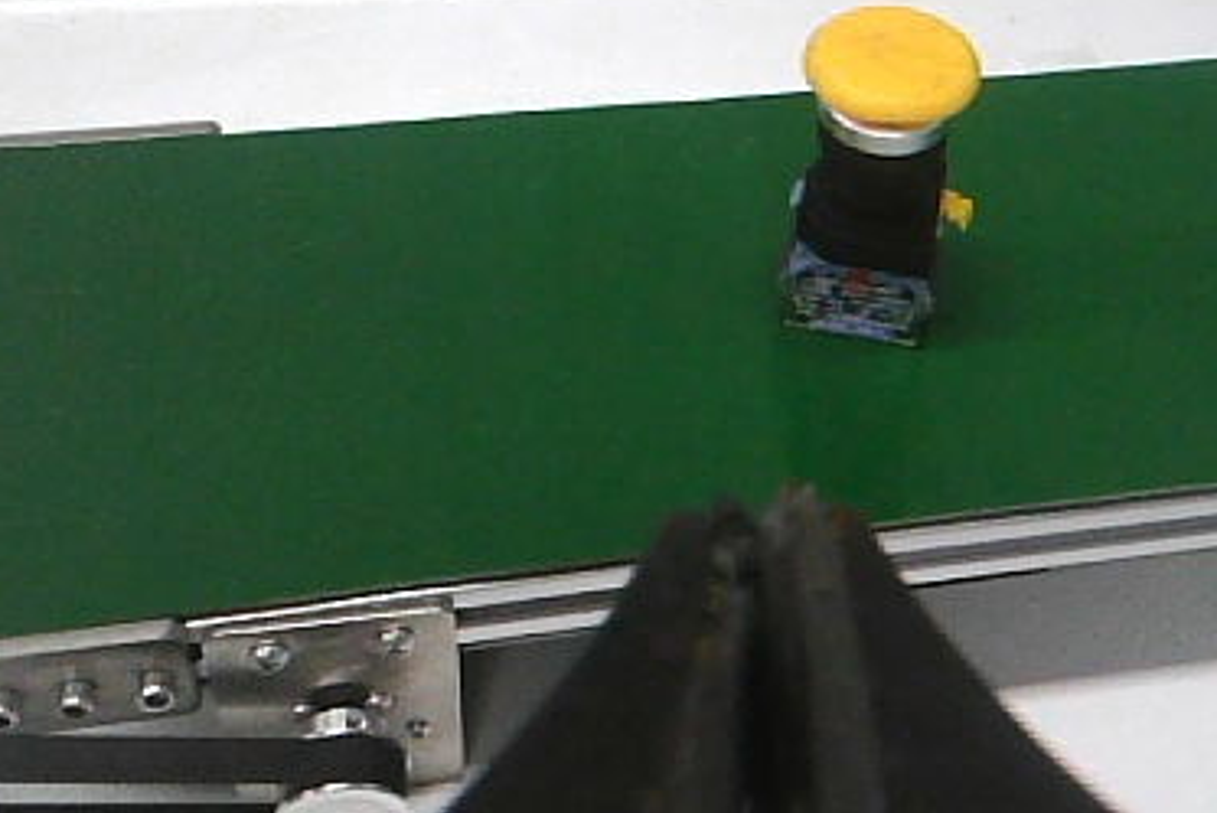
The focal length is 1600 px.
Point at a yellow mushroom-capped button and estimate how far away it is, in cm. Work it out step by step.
Location: (889, 66)
Endpoints: (807, 68), (980, 68)
Apparent span = 980 - 807 = 173 px
True span ≈ 3.6 cm
Depth = focal length · true span / apparent span = 1600 · 3.6 / 173 = 33.3 cm
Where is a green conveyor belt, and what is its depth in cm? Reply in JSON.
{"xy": [171, 377], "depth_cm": 35.8}
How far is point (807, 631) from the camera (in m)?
0.094
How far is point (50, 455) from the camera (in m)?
0.341
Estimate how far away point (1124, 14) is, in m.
0.601
